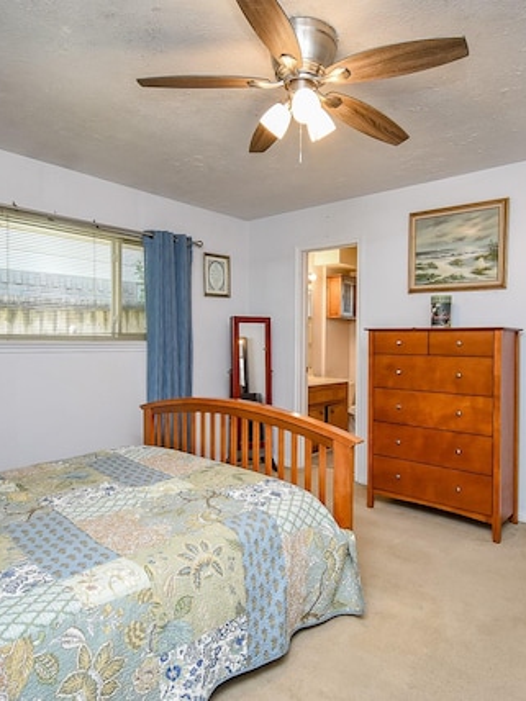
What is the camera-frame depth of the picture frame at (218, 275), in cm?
445.3
